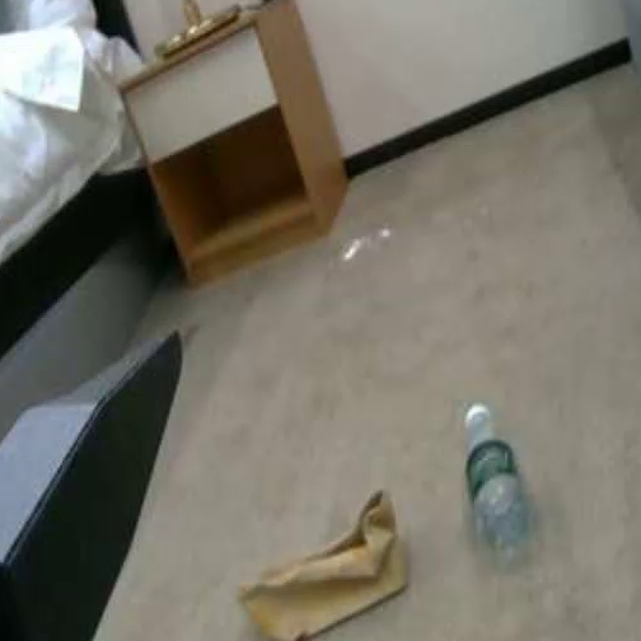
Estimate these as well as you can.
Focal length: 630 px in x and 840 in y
<question>The bottle — how wide is it in reality (metres)?</question>
<answer>0.058 meters</answer>
<question>Judging from the image, how far is the tan paper scrap from the bottle (metres)?</question>
<answer>0.195 meters</answer>
<question>Quick one: depth of the bottle (metres)?</question>
<answer>0.632 meters</answer>
